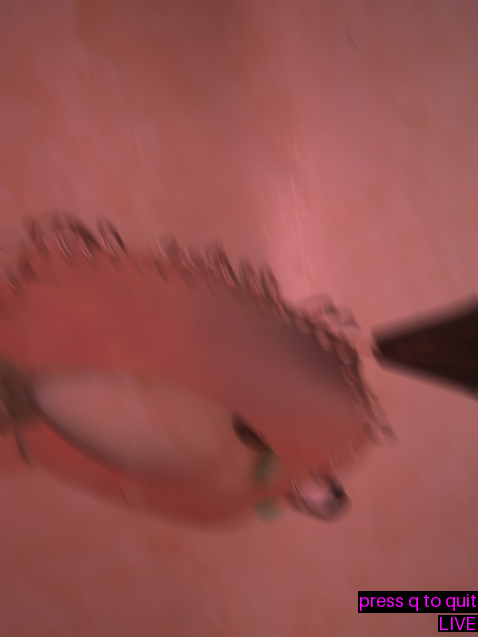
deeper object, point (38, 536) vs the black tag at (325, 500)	The black tag at (325, 500)
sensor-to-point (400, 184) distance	17.0 cm
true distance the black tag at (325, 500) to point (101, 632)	14.3 cm
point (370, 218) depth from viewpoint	16.6 cm
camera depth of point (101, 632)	13.2 cm
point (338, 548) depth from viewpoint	16.2 cm
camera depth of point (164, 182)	14.2 cm
